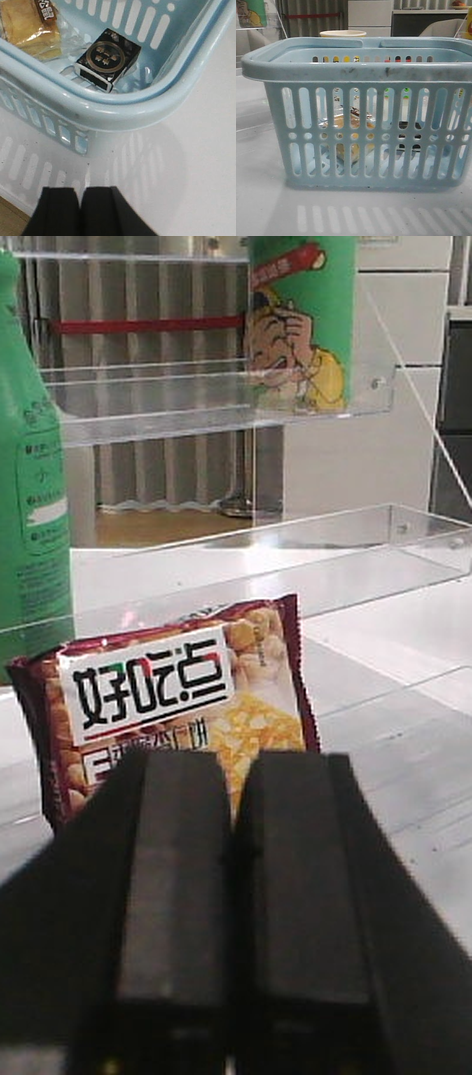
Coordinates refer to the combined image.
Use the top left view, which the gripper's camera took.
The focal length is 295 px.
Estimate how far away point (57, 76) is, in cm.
17.0
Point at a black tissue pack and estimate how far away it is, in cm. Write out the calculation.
Position in the image: (107, 59)
Endpoints: (89, 81), (125, 37)
Size in the image = √((125 − 89)² + (81 − 37)²) = 57 px
True size ≈ 7.4 cm
Depth = focal length × true size ÷ size in the image = 295 × 7.4 ÷ 57 = 38.3 cm
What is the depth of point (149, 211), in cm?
32.6
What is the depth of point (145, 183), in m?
0.339
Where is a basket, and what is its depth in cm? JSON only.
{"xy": [124, 110], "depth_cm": 16.3}
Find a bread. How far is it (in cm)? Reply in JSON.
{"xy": [30, 21], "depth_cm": 35.3}
